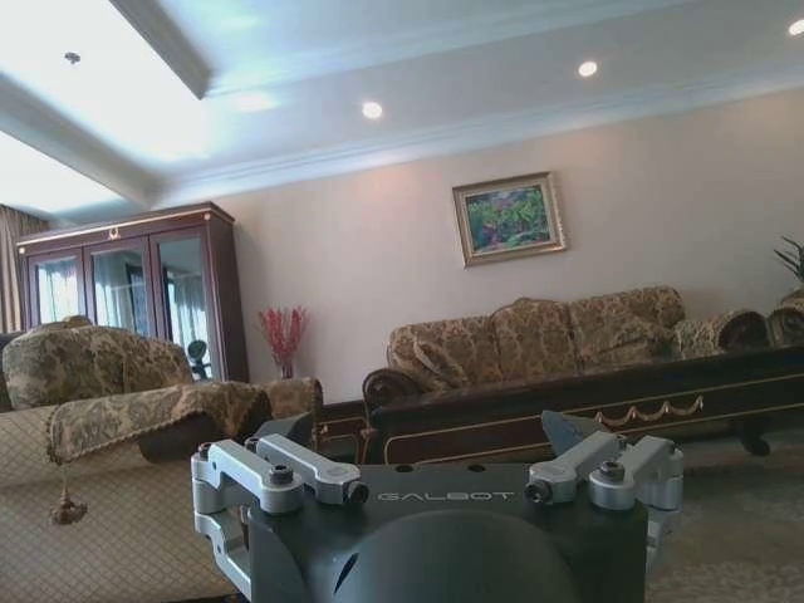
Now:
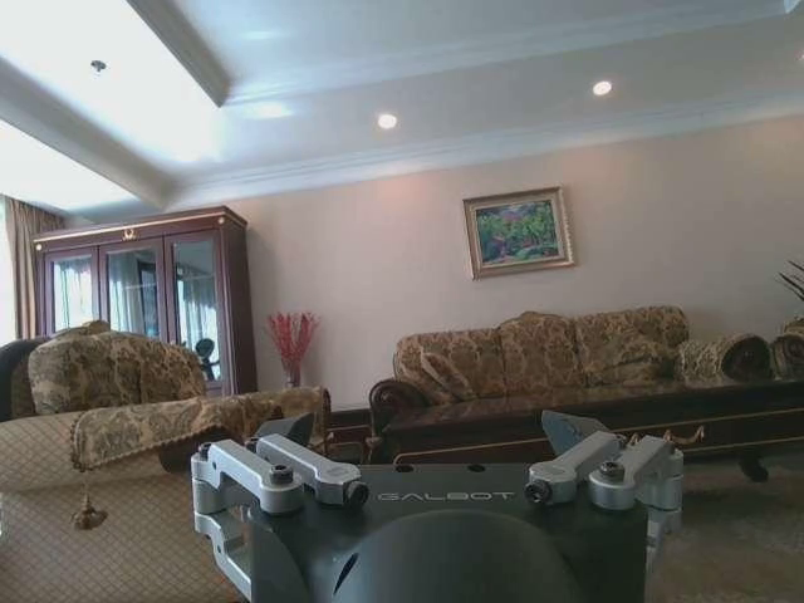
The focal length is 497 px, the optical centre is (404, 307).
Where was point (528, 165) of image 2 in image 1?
[516, 150]
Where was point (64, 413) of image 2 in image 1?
[41, 407]
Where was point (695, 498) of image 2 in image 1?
[697, 474]
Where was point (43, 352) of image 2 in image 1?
[17, 345]
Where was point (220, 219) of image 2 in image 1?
[206, 215]
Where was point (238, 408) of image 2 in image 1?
[220, 393]
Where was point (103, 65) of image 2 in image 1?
[77, 58]
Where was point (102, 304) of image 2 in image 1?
[88, 305]
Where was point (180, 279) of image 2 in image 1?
[170, 282]
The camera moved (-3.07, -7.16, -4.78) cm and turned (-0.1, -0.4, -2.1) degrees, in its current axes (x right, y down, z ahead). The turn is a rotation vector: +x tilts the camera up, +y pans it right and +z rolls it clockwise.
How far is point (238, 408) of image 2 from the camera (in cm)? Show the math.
Match in image 1: (220, 393)
Lens distortion: small
With the camera's turn undone = (220, 393) rotated by (0.1, 0.4, 2.1) degrees = (221, 385)
Shift in y = 385 − 408 = -23 px
Pixels from centre = 385 − 307 = 78 px
Depth = (focal length × move down − pixels from centre × move ahead) / shift = (497 × (-7.16) − 78 × (-4.78)) / (-23) = (-3558.52 − (-372.84)) / (-23) = -3185.68 / (-23) = 138.5 cm
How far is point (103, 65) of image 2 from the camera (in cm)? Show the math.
Match in image 1: (77, 58)
Lens distortion: small
With the camera's turn undone = (77, 58) rotated by (0.1, 0.4, 2.1) degrees = (91, 46)
Shift in y = 46 − 65 = -19 px
Pixels from centre = 46 − 307 = -261 px
Depth = (focal length × move down − pixels from centre × move ahead) / shift = (497 × (-7.16) − (-261) × (-4.78)) / (-19) = (-3558.52 − 1247.58) / (-19) = -4806.1 / (-19) = 253.0 cm
